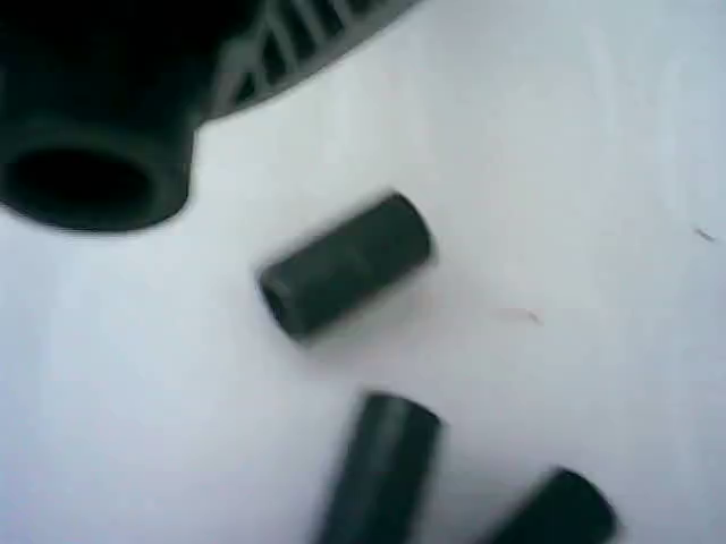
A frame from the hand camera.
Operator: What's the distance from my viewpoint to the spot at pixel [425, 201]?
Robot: 24.2cm
